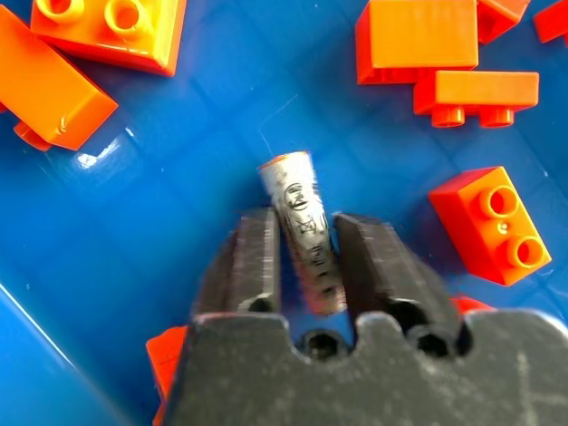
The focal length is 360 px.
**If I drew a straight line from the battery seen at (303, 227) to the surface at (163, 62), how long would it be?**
My estimate is 5.9 cm.

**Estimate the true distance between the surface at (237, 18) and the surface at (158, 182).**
Somewhere around 5.7 cm.

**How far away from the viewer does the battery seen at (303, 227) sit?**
Depth: 10.0 cm.

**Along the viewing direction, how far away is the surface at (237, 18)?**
I'd estimate 11.2 cm.

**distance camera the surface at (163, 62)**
Looks like 9.6 cm.

